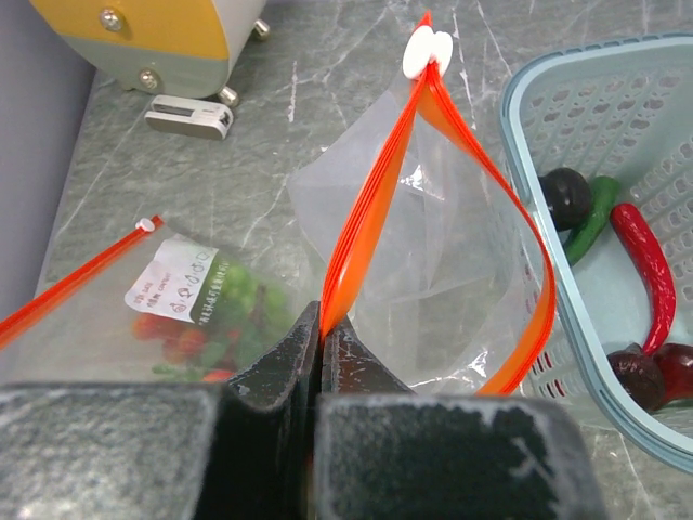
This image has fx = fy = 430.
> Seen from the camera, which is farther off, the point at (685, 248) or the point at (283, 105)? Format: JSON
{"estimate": "point at (283, 105)"}
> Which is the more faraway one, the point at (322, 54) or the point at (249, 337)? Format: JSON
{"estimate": "point at (322, 54)"}
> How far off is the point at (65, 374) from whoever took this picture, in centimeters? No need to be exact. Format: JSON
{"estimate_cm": 26}
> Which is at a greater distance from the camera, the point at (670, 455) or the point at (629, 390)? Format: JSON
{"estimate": "point at (629, 390)"}
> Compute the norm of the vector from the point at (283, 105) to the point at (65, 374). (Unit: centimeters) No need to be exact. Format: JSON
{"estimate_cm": 40}
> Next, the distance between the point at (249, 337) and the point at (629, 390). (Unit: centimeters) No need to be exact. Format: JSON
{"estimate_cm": 32}
